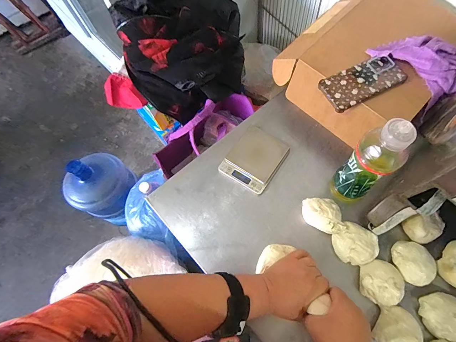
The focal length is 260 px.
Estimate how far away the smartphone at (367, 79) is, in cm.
52.6
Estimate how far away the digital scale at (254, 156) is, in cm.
55.4
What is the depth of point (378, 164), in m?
0.407
